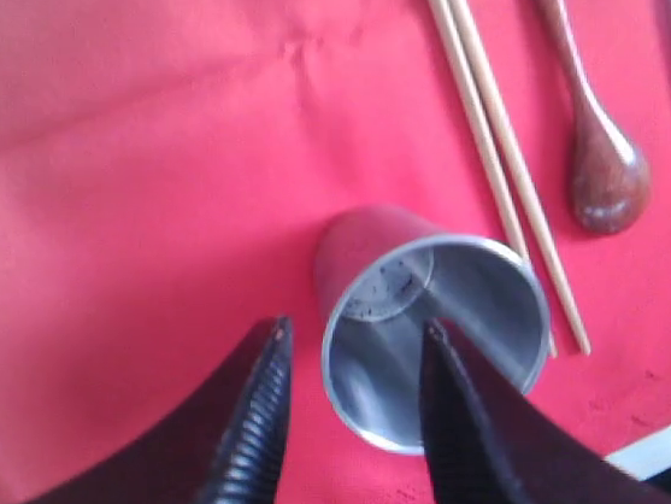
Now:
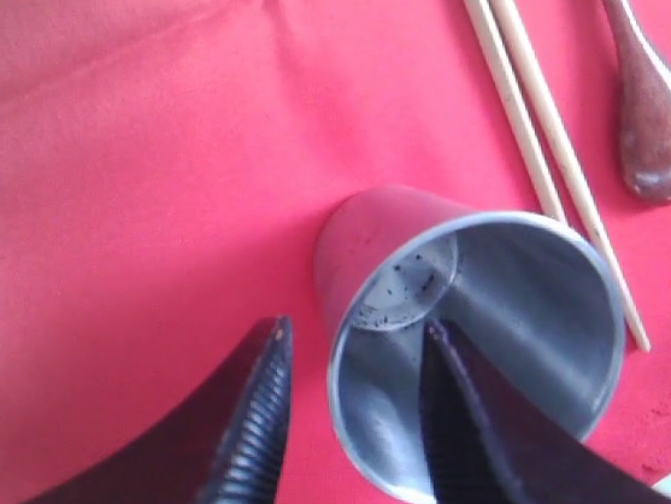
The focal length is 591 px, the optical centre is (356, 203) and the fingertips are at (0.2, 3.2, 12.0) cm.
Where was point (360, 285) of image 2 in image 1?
[351, 283]
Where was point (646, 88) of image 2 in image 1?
[594, 143]
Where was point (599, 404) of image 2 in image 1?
[527, 384]
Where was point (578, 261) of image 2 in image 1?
[518, 275]
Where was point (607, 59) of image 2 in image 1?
[565, 117]
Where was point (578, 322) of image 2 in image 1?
[519, 325]
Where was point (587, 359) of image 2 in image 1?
[523, 352]
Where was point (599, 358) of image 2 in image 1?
[532, 352]
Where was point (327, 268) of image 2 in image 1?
[324, 267]
